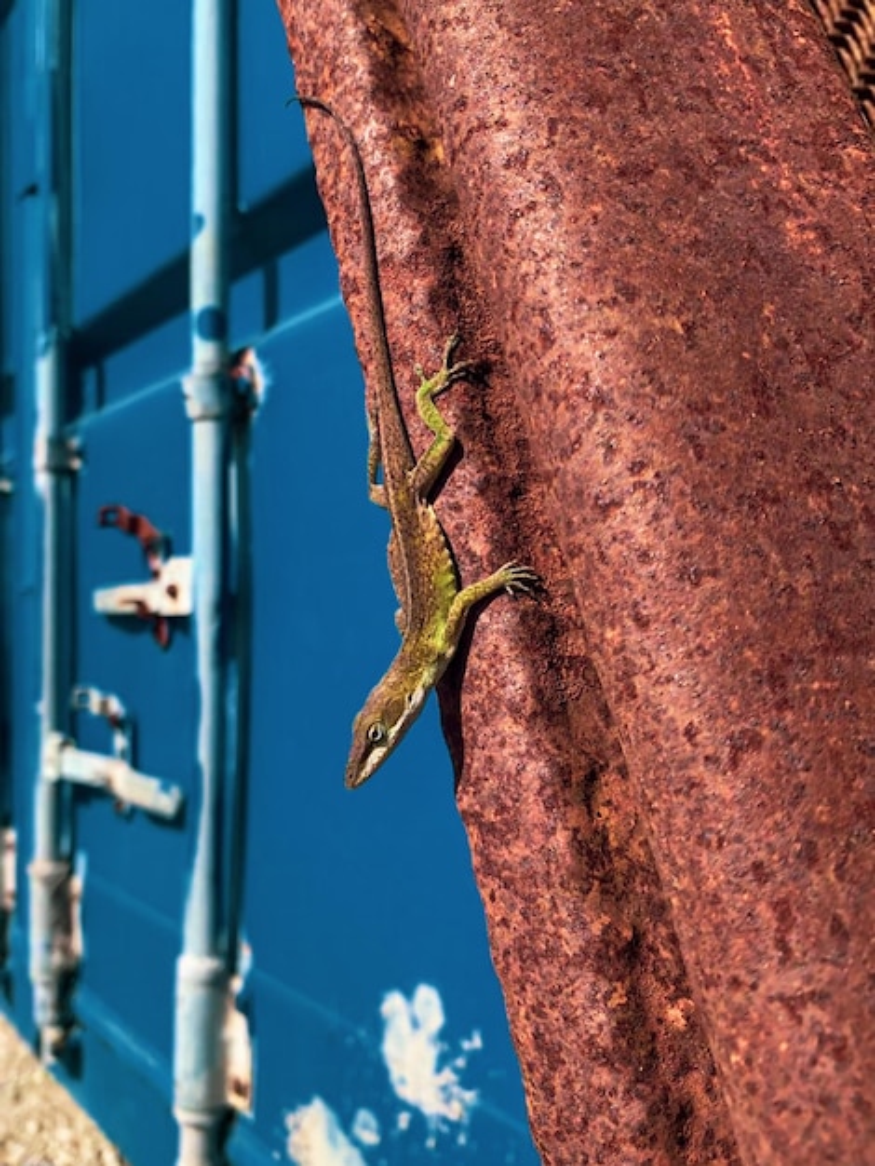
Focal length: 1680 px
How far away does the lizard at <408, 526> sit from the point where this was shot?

38.6 cm

